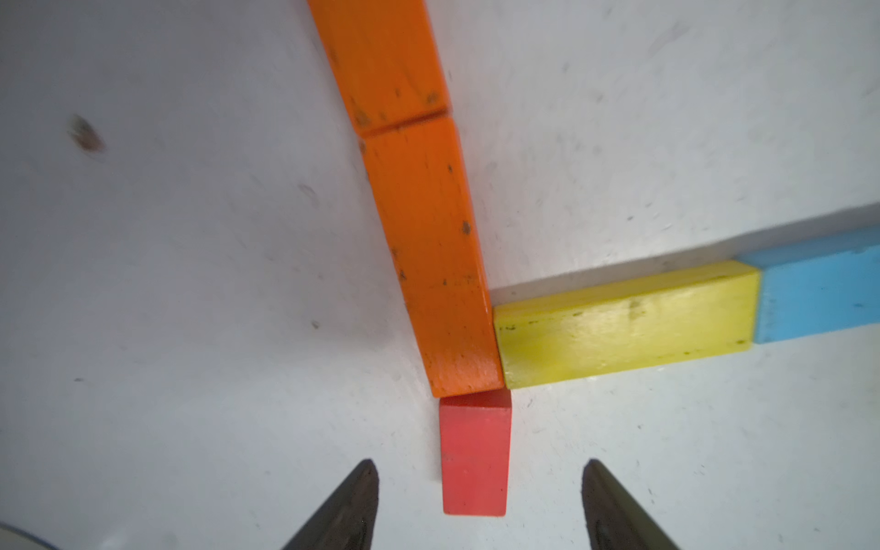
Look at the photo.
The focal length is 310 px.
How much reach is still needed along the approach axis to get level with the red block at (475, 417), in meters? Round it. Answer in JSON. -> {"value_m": 0.03}
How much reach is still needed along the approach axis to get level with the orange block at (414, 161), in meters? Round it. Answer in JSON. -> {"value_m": 0.03}
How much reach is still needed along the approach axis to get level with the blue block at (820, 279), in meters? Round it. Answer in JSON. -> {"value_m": 0.03}
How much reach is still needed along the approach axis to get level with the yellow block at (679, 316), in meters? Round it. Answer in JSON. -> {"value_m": 0.03}
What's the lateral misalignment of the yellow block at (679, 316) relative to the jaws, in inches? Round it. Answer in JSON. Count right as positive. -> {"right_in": 3}
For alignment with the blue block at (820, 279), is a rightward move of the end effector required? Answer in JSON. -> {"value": true}
